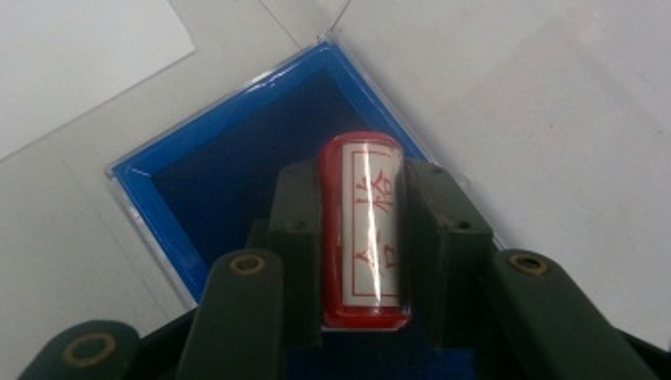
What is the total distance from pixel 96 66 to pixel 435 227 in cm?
13.5

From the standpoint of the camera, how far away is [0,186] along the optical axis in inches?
5.34

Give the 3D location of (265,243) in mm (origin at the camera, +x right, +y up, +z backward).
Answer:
(-13, -10, -81)

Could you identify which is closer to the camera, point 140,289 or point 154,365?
point 154,365

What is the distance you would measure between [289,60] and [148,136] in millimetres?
55

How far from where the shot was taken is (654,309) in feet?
0.518

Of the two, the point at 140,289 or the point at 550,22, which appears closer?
the point at 140,289

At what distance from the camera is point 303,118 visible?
0.141 m

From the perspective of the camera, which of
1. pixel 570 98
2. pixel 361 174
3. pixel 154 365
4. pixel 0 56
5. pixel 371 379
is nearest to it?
pixel 154 365

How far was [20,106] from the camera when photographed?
14.2 centimetres

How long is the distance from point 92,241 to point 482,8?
172 mm

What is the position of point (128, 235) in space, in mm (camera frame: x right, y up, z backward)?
(-67, -15, -138)

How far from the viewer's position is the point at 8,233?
0.133 m

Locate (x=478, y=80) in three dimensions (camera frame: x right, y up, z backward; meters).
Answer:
(0.056, 0.043, -0.169)

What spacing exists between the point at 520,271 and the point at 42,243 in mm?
137

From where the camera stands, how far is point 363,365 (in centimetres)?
12.5

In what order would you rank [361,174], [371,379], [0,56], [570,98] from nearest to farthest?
1. [361,174]
2. [371,379]
3. [0,56]
4. [570,98]

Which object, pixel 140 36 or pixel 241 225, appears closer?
pixel 241 225

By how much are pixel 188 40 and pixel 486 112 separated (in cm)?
11.6

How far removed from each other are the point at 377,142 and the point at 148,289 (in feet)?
0.289

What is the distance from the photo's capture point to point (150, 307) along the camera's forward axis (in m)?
0.134

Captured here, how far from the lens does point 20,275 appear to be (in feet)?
0.429

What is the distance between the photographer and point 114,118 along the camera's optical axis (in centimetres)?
14.6
